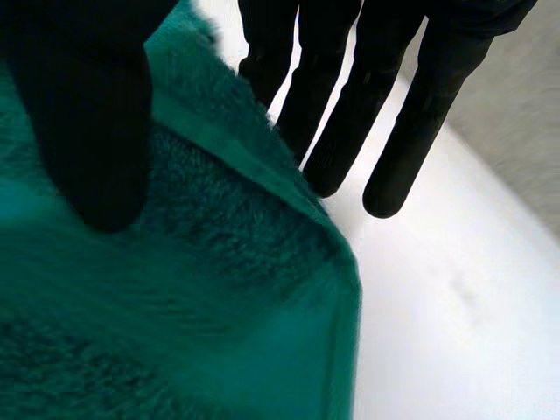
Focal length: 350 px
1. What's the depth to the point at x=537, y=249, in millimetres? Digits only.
425
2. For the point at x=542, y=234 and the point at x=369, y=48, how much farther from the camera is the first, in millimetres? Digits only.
383
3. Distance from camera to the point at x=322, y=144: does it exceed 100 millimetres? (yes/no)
yes
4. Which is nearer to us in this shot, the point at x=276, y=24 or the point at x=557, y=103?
point at x=276, y=24
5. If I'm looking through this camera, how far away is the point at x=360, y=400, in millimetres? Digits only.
126
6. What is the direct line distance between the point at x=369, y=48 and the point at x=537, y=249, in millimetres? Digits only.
436
